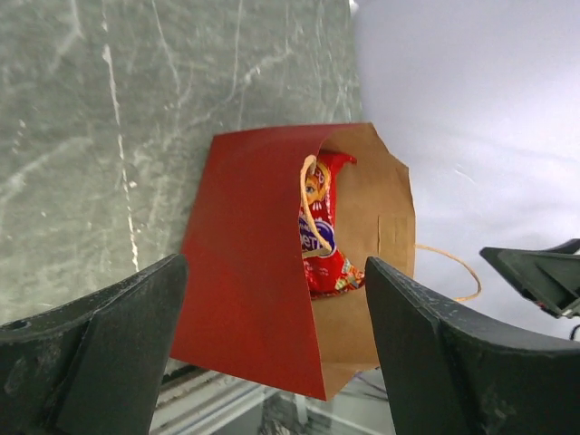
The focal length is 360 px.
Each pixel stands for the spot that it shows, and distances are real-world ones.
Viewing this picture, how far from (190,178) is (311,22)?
18.59 inches

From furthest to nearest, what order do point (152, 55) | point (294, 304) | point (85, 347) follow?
point (152, 55), point (294, 304), point (85, 347)

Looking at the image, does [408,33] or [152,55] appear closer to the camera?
[152,55]

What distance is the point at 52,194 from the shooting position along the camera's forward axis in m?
0.388

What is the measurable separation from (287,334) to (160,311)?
0.206 meters

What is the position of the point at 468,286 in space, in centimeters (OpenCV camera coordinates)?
(40.2, 15.0, 78.6)

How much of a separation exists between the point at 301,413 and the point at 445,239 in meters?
0.830

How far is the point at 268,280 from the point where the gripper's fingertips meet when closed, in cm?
18.1

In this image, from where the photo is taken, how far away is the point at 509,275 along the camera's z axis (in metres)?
0.402

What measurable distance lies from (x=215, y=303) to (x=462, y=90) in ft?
2.292

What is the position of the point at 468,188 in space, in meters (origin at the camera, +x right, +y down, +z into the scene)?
(0.391, -0.067, 0.770)

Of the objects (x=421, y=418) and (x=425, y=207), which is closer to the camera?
(x=421, y=418)

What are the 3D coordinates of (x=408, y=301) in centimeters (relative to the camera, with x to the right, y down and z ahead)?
(3.2, 2.2, 9.4)

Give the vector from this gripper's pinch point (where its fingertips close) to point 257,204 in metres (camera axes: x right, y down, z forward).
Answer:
(-0.032, -0.034, 0.199)

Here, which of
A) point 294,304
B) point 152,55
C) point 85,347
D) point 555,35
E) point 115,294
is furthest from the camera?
point 555,35

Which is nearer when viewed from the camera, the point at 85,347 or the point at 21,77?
the point at 85,347

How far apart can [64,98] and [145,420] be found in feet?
1.370

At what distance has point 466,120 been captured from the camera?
75.9cm

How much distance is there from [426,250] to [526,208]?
0.226 m

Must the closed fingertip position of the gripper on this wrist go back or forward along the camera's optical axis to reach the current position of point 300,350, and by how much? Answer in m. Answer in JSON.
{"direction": "forward", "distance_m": 0.148}

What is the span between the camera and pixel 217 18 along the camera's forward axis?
568mm

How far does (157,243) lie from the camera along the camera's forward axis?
472mm

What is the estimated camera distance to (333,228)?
16.95 inches

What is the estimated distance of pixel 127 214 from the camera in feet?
1.464

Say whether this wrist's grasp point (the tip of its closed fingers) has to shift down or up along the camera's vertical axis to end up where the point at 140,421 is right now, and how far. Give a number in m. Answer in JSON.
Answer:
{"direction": "down", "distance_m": 0.041}

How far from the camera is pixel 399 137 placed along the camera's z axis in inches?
34.07

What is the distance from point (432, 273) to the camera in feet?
2.754
